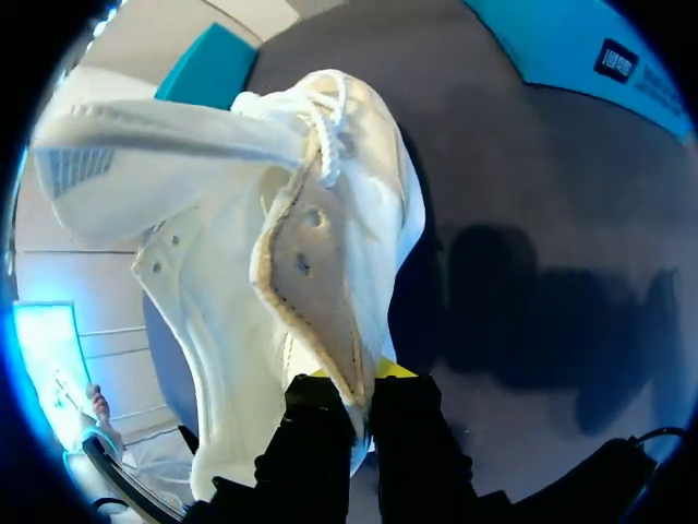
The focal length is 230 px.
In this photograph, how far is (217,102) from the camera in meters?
0.24

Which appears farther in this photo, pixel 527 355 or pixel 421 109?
pixel 421 109

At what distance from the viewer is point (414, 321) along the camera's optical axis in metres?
0.18

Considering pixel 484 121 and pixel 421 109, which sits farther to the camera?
pixel 421 109

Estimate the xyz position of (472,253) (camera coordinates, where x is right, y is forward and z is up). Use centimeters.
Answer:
(8.3, 16.1, 1.1)

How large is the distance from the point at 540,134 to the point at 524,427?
0.26 metres

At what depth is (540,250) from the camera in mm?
139

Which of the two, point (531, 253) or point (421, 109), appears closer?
point (531, 253)

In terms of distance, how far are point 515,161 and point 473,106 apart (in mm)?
64

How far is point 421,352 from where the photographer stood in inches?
6.93

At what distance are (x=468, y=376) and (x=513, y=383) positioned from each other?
0.139 ft

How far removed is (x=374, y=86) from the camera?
0.19 meters

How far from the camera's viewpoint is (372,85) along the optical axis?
0.617 feet

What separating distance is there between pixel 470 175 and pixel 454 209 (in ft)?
0.11

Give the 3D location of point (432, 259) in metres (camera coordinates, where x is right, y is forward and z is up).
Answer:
(0.053, 0.173, 0.007)

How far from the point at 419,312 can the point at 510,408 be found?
4.95 inches

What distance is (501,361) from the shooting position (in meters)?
0.15

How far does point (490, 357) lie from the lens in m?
0.15

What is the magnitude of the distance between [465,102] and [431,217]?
0.12m

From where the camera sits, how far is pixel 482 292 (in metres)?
0.16

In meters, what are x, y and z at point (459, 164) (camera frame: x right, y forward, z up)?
(0.078, 0.162, 0.085)
